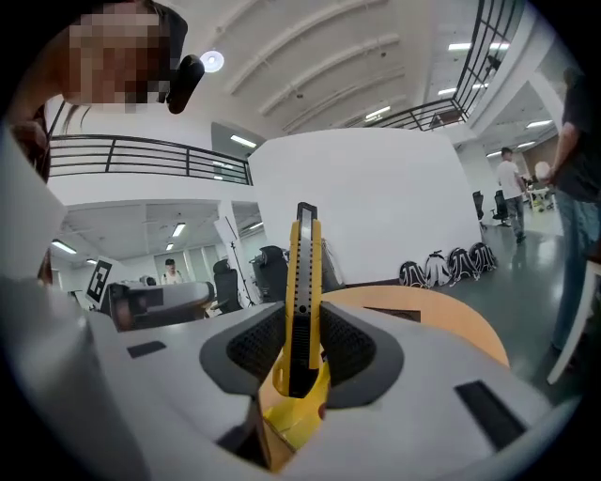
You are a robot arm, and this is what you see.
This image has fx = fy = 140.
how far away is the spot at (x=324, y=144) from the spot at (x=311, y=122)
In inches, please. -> 191.4
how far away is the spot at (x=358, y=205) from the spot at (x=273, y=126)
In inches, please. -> 231.5
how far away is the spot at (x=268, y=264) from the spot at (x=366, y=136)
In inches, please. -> 99.1
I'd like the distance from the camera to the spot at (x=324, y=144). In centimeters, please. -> 243.8
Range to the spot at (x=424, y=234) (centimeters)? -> 172.1
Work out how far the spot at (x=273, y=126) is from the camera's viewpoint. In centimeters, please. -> 538.9
